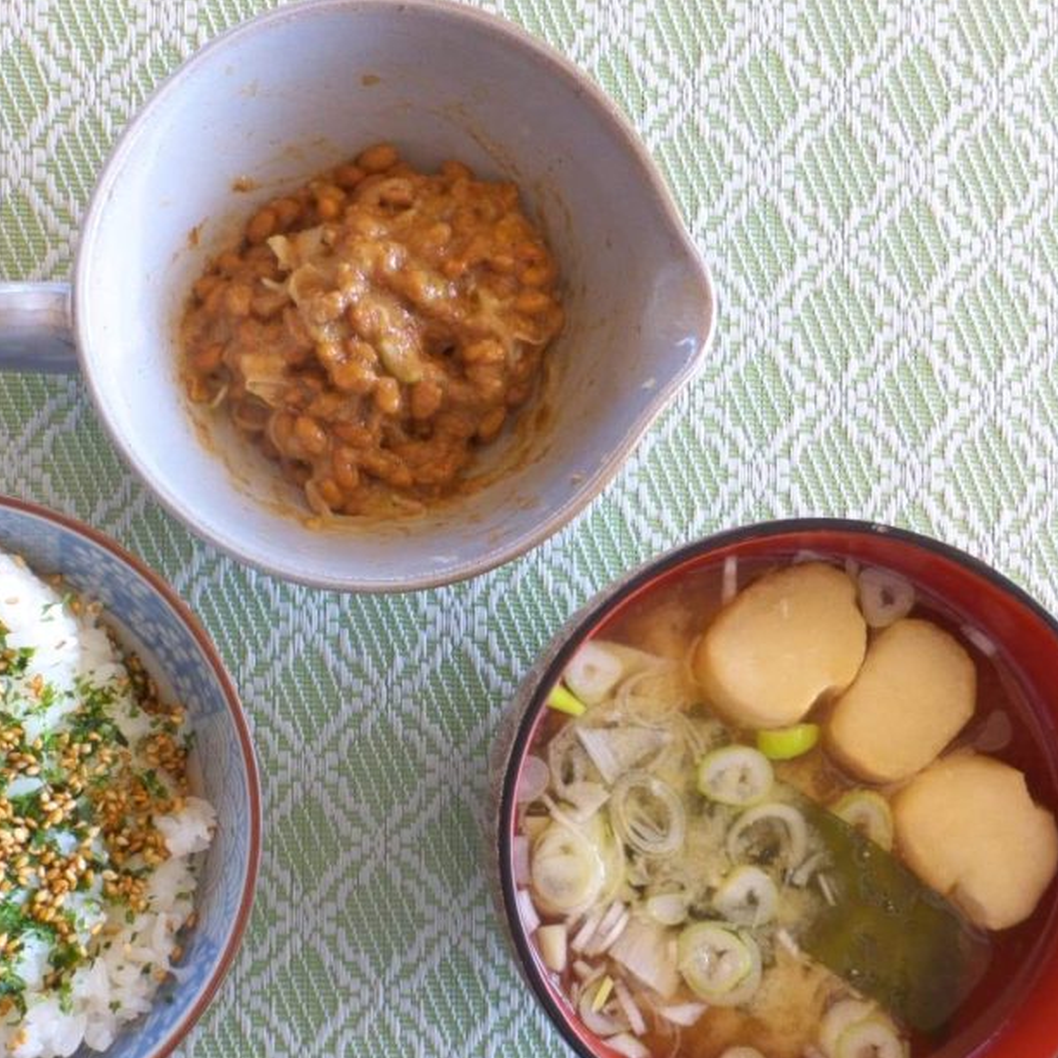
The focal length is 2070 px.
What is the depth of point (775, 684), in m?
0.392
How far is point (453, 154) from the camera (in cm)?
40.3
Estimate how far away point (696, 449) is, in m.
0.427
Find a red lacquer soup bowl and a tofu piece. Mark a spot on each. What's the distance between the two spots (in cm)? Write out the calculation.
Red lacquer soup bowl: at (1024, 958), depth: about 40.1 cm
Tofu piece: at (977, 837), depth: about 39.3 cm
Offset in the image plane: about 2.6 cm
Depth offset = 40.1 - 39.3 = 0.8 cm
Straight-line distance = sqrt(offset in the image plane^2 + depth offset^2) = sqrt(2.6^2 + 0.8^2) = 2.7 cm
